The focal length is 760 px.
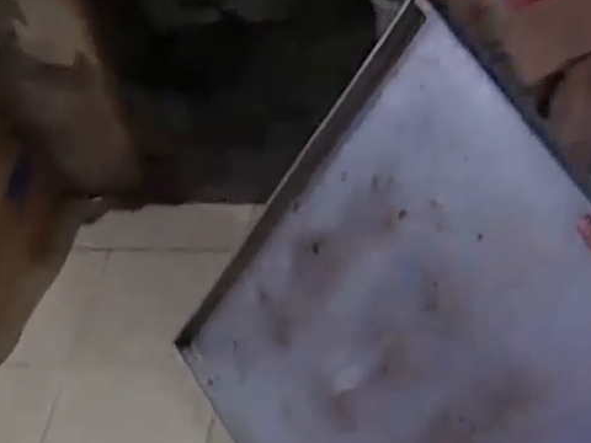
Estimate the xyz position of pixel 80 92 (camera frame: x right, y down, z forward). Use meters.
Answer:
(-0.545, -0.326, 1.978)

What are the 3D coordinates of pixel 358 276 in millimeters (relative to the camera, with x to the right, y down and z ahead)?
(73, 63, 872)

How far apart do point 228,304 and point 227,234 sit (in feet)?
3.761

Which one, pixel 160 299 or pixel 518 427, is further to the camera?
pixel 160 299

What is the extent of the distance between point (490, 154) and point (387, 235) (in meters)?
0.170

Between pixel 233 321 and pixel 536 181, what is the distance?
0.514 m

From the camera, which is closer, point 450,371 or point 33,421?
point 450,371

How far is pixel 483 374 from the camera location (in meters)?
0.748

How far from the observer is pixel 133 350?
2068 millimetres

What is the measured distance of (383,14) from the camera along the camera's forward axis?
267.4cm

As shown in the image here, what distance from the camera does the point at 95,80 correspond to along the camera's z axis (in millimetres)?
1981

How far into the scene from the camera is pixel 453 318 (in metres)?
0.748

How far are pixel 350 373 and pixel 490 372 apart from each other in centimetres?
23.0

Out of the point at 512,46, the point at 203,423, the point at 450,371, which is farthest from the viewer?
the point at 203,423

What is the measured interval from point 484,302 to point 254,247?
13.81 inches

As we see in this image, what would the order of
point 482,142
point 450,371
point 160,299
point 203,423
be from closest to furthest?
point 482,142
point 450,371
point 203,423
point 160,299

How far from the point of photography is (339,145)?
82.2 centimetres

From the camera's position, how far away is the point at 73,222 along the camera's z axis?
219.7 cm

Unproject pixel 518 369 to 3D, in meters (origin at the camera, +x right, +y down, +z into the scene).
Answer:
(0.215, 0.142, 0.715)

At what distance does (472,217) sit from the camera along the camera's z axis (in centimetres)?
71.6

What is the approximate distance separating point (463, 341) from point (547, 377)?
0.088 metres

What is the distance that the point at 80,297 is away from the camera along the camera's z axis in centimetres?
204.7

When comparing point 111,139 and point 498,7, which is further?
point 111,139
